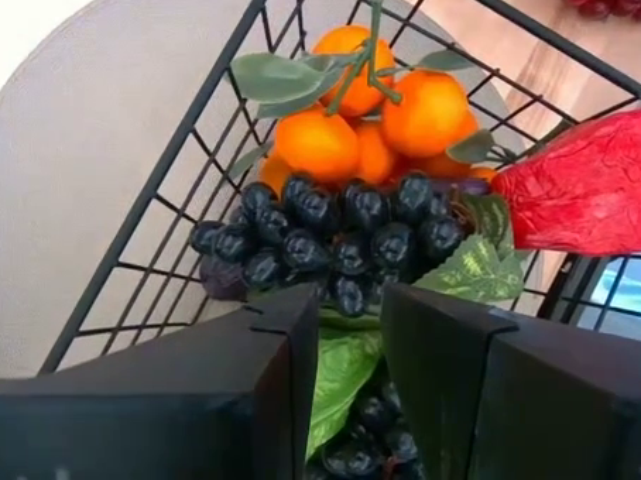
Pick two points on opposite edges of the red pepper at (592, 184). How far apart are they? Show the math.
Physical size ≈ 5.9 cm
Edge pixels: (574, 127), (614, 254)
Size in pixels = √((614 − 574)² + (254 − 127)²) = 133 px
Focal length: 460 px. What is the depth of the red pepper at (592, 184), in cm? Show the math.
Depth = focal length × physical size / size in pixels = 460 × 5.9 / 133 = 20.4 cm
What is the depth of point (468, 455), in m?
0.07
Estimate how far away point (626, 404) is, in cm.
4.0
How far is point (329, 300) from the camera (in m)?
0.21
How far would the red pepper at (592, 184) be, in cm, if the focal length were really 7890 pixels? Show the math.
Depth = focal length × physical size / size in pixels = 7890 × 5.9 / 133 = 350.0 cm
